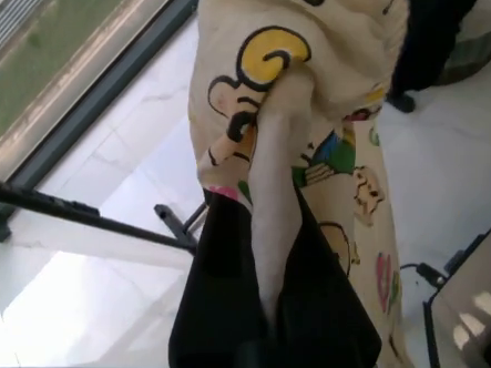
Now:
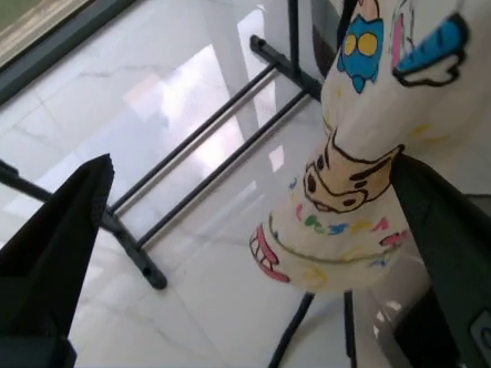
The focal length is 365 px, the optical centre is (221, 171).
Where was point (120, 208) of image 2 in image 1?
[191, 226]
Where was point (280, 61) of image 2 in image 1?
hidden
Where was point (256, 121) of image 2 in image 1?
hidden
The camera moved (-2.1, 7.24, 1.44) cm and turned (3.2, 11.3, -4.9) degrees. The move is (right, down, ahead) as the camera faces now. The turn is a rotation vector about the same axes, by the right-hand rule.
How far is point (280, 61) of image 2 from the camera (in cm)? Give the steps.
In image 1: hidden, so can't triangulate
Estimated depth ≈ 79.5 cm
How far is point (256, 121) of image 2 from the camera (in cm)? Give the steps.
In image 1: hidden, so can't triangulate
Estimated depth ≈ 77.4 cm
